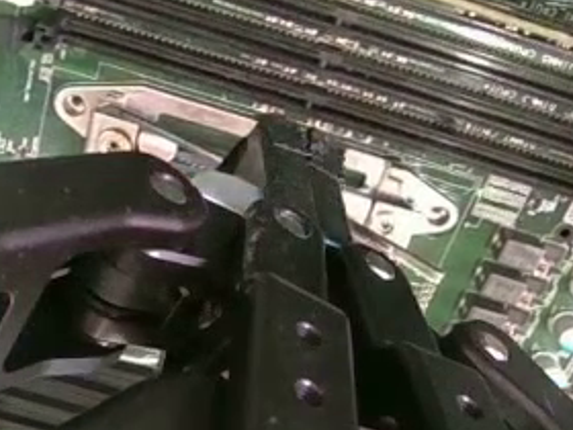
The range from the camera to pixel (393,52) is 18.6 cm.
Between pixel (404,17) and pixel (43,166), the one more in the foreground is pixel (43,166).
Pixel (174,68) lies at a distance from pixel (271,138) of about 5.0 cm.
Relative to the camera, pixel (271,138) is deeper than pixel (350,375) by 6.0 cm.
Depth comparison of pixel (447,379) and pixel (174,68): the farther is pixel (174,68).
